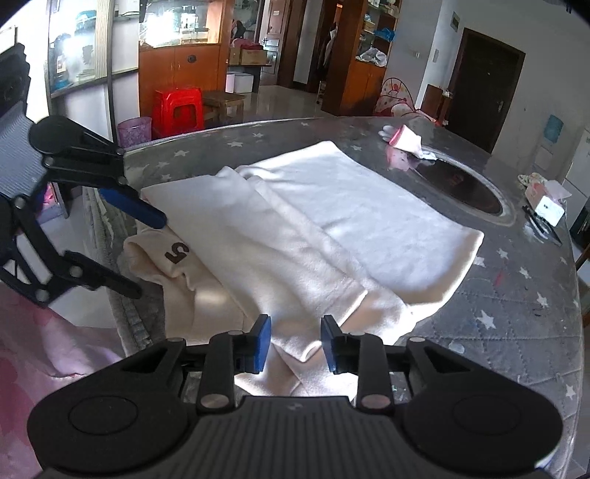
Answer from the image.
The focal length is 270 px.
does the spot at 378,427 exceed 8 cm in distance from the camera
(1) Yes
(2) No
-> (2) No
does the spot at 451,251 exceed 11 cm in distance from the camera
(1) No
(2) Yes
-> (2) Yes
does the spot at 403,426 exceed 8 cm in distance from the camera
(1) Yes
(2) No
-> (2) No
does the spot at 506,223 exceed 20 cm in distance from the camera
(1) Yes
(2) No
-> (1) Yes
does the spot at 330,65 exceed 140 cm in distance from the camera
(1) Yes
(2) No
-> (1) Yes
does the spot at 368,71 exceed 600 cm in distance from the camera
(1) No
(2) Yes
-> (1) No
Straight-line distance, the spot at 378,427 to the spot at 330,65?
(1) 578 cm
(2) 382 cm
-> (2) 382 cm
